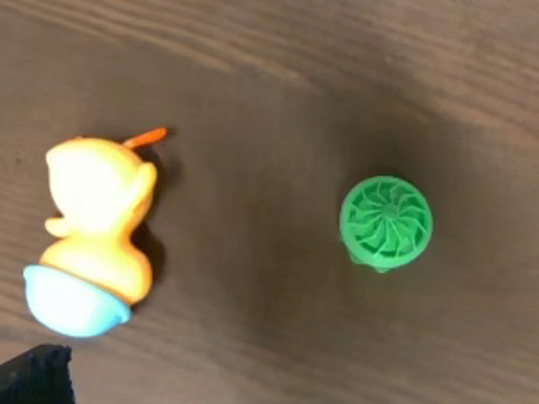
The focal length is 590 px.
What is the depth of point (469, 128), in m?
0.381
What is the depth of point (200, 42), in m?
0.383
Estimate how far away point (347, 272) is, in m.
0.336
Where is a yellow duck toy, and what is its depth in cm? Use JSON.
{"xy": [90, 279], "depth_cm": 27.7}
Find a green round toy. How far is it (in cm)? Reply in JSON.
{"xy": [385, 212], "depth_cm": 32.1}
